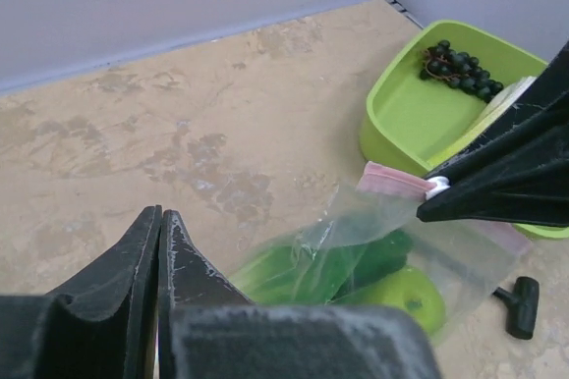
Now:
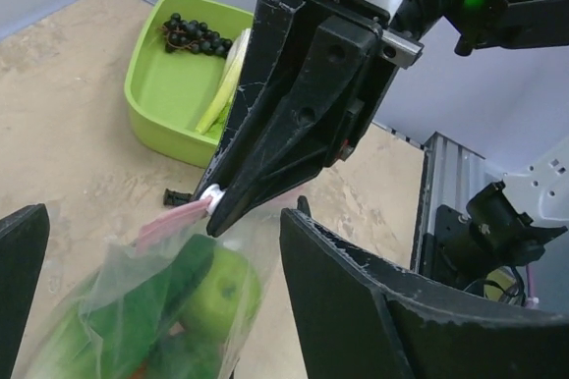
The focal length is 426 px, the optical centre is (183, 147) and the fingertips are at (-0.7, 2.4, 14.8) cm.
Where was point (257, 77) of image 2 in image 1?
[539, 100]
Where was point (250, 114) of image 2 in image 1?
[512, 130]
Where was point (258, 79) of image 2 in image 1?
[539, 102]
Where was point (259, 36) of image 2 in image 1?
[562, 63]
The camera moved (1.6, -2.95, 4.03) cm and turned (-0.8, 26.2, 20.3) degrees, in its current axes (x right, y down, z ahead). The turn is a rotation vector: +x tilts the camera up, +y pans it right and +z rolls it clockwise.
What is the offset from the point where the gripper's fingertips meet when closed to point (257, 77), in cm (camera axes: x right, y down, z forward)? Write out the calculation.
Match in image 1: (539, 100)
Lens distortion: small
Corrected for the turn = (539, 100) rotated by (0.8, -26.2, -20.3) degrees = (261, 38)
Disparity in y = 38 - 77 = -39 px
Pixels from centre = 38 - 147 = -109 px
Depth = (focal length · move down - pixels from centre · move ahead) / disparity = (426 · (-2.95) - (-109) · 4.03) / (-39) = (-1256.7 - (-439.27)) / (-39) = -817.43 / (-39) = 21.0 cm
Right of the camera = (x - centre x) · depth / focal length = (257 - 183) · 21.0 / 426 = 3.6 cm
Down from the camera = (y - centre y) · depth / focal length = (77 - 147) · 21.0 / 426 = -3.5 cm
Offset = (right, down, depth) - fingertips = (3.6, -3.5, 21.0) - (-0.7, 2.4, 14.8) = (4.3, -5.9, 6.2) cm
Between the fingers? no
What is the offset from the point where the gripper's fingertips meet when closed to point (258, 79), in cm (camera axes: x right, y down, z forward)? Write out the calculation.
Match in image 1: (539, 102)
Lens distortion: small
Corrected for the turn = (539, 102) rotated by (0.8, -26.2, -20.3) degrees = (262, 39)
Disparity in y = 39 - 79 = -40 px
Pixels from centre = 39 - 147 = -108 px
Depth = (focal length · move down - pixels from centre · move ahead) / disparity = (426 · (-2.95) - (-108) · 4.03) / (-40) = (-1256.7 - (-435.24)) / (-40) = -821.46 / (-40) = 20.5 cm
Right of the camera = (x - centre x) · depth / focal length = (258 - 183) · 20.5 / 426 = 3.6 cm
Down from the camera = (y - centre y) · depth / focal length = (79 - 147) · 20.5 / 426 = -3.3 cm
Offset = (right, down, depth) - fingertips = (3.6, -3.3, 20.5) - (-0.7, 2.4, 14.8) = (4.3, -5.7, 5.7) cm
Between the fingers? no
